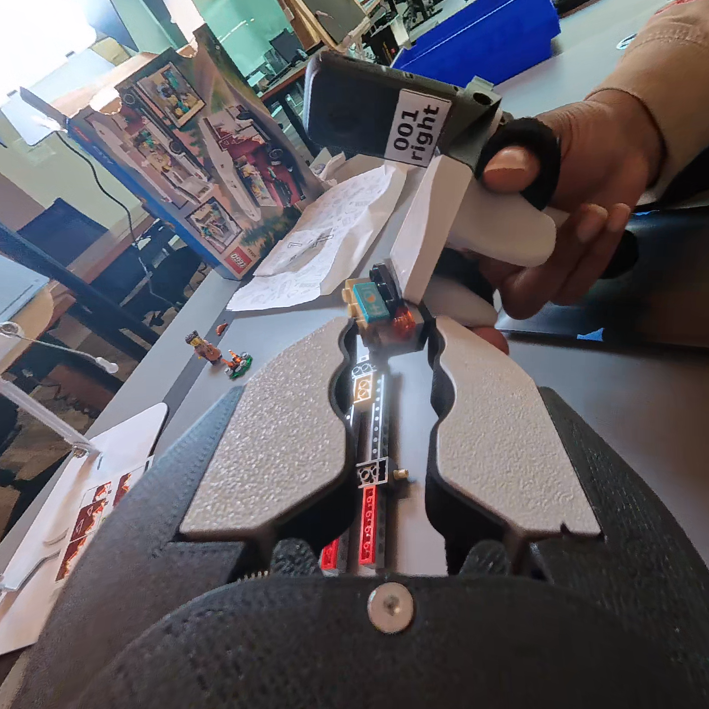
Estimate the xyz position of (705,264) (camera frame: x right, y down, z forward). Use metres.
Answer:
(0.193, -0.050, 0.188)

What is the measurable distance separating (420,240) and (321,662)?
108 mm

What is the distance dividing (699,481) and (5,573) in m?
0.583

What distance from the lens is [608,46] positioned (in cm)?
46.3

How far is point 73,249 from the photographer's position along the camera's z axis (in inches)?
89.07

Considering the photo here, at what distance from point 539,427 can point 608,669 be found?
44 mm

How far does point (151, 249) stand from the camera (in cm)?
207.5

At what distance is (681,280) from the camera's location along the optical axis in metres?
0.191

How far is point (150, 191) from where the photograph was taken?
20.69 inches

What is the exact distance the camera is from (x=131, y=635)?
0.054 metres

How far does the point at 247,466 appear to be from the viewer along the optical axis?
77 millimetres

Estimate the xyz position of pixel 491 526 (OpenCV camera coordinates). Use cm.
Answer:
(2.4, 2.9, 6.4)

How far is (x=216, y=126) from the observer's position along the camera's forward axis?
21.71 inches

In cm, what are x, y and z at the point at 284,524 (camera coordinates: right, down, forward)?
(-1.1, 2.8, 6.6)

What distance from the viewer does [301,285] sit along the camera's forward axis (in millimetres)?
462

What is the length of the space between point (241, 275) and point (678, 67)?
1.817 ft

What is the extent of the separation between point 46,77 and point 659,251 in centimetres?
84.0

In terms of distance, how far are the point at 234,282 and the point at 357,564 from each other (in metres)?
0.510
